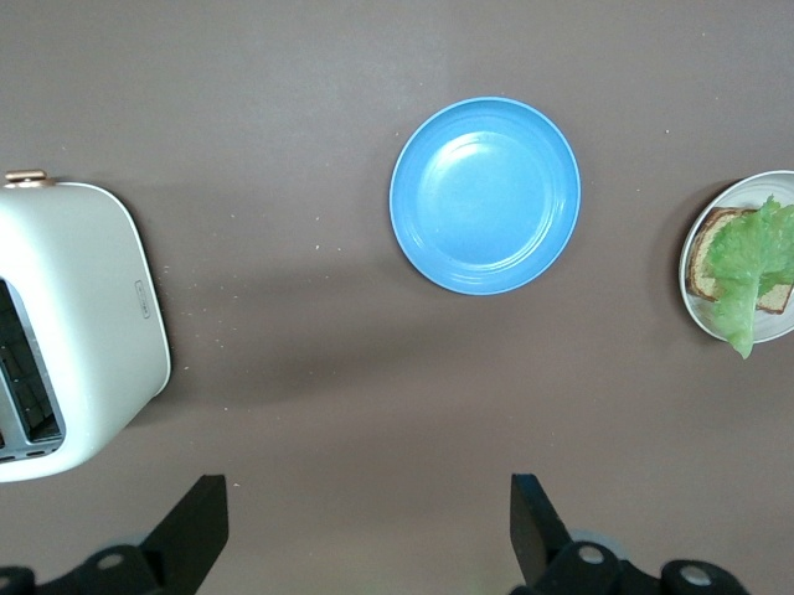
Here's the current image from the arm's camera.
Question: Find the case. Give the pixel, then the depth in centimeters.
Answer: not found

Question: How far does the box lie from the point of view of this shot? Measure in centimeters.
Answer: not visible

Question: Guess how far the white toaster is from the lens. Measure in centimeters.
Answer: ~37 cm

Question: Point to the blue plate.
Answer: (x=485, y=196)

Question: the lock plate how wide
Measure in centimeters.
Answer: not in frame

